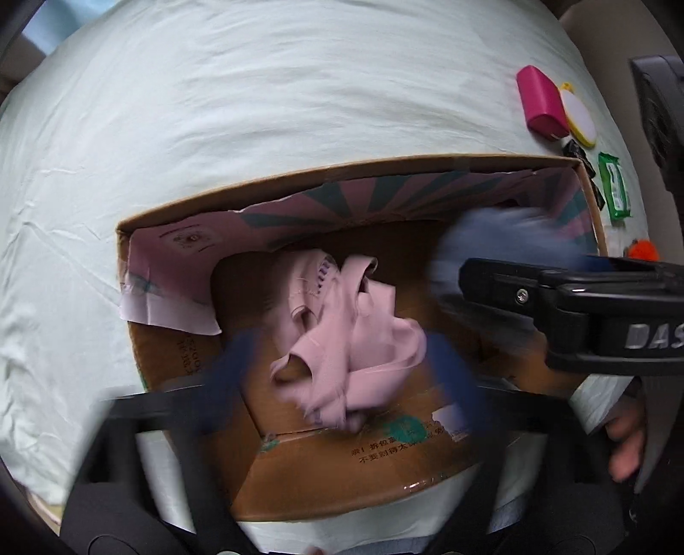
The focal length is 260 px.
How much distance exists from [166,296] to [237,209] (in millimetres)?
67

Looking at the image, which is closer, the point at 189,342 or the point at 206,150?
the point at 189,342

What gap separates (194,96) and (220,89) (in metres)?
0.025

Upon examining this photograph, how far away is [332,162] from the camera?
0.179 meters

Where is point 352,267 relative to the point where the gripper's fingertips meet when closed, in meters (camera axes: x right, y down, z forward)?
(0.007, -0.035, 0.028)

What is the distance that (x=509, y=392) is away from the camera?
2.57 inches

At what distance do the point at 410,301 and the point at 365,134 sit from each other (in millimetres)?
132

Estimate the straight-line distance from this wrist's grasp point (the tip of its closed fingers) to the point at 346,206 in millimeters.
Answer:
69

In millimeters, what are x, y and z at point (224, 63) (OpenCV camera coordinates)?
(-111, -193, 175)

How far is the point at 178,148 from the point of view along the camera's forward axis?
0.165m

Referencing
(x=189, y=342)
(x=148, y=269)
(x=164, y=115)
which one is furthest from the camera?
(x=164, y=115)

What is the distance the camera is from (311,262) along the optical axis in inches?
6.48

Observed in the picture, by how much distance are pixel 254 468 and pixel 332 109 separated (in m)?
0.280

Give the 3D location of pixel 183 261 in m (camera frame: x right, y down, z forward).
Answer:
(-0.101, -0.004, 0.147)

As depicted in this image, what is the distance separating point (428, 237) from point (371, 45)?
20.2cm

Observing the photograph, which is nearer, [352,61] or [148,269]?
[148,269]

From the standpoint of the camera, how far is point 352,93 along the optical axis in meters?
0.185

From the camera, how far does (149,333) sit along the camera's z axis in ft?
0.355

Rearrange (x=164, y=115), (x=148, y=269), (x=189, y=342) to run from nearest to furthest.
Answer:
(x=148, y=269)
(x=189, y=342)
(x=164, y=115)

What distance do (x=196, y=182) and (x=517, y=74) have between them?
39.1 centimetres

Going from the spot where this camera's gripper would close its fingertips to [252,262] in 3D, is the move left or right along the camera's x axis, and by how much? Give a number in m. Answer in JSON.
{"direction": "left", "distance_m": 0.065}

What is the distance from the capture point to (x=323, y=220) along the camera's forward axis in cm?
15.7

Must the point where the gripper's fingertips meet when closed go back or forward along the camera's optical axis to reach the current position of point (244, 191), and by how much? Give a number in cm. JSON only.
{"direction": "back", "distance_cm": 2.6}

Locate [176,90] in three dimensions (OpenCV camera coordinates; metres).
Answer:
(-0.154, -0.166, 0.168)

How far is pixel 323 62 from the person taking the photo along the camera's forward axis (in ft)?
0.607

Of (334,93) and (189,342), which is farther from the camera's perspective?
(334,93)

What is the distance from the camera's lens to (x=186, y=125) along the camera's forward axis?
0.549 ft
